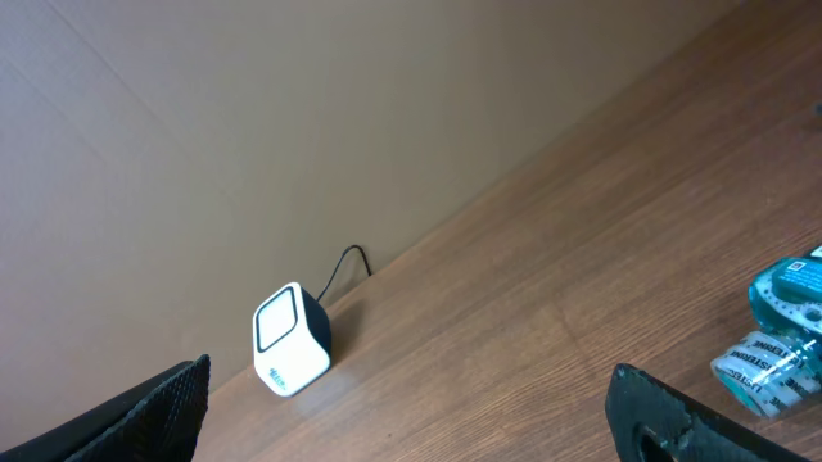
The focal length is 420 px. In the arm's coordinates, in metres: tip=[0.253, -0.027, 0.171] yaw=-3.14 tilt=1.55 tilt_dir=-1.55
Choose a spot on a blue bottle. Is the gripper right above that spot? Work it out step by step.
Blue bottle: at (768, 367)
Where the gripper would land: below the picture
Error right in the picture: about 0.090 m
Error up in the picture: about 0.070 m
Picture right, in the arm's axes = (cos(yaw), sin(yaw)) = (cos(-3.14), sin(-3.14)) = (-1.000, -0.002)
Picture up, in the arm's axes = (-sin(yaw), cos(yaw)) = (0.002, -1.000)
Move = error right * picture right + error up * picture up = 0.090 * (-1.000, -0.002) + 0.070 * (0.002, -1.000) = (-0.090, -0.070) m
New position = tip + move = (0.253, -0.027) + (-0.090, -0.070) = (0.163, -0.097) m
Distance to move = sqrt((-0.090)^2 + (-0.070)^2) = 0.114 m
Lined up (within 0.02 m)? 0.114 >= 0.02, so no
